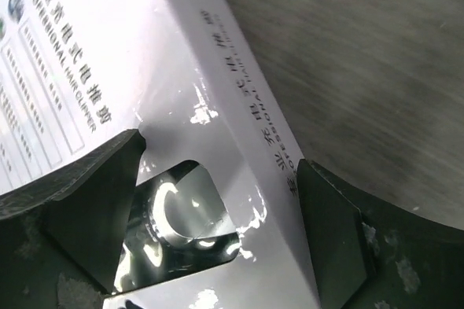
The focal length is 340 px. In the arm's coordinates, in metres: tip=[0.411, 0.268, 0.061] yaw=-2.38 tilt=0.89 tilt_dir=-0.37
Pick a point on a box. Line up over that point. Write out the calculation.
Box: at (86, 46)
Going straight down, the gripper lands at: (215, 164)
Error right in the picture ≈ -0.062 m
Error up in the picture ≈ 0.052 m
Picture right, in the arm's axes = (cos(yaw), sin(yaw)) = (cos(-2.38), sin(-2.38)) = (-0.724, -0.690)
Picture up, in the arm's axes = (-sin(yaw), cos(yaw)) = (0.690, -0.724)
Move = error right × picture right + error up × picture up = -0.062 × (-0.724, -0.690) + 0.052 × (0.690, -0.724) = (0.081, 0.005) m
New position = tip + move = (0.411, 0.268) + (0.081, 0.005) = (0.492, 0.273) m
Distance to move = √(0.081² + 0.005²) = 0.081 m
Lined up already (within 0.02 m)? 0.081 ≥ 0.02, so no
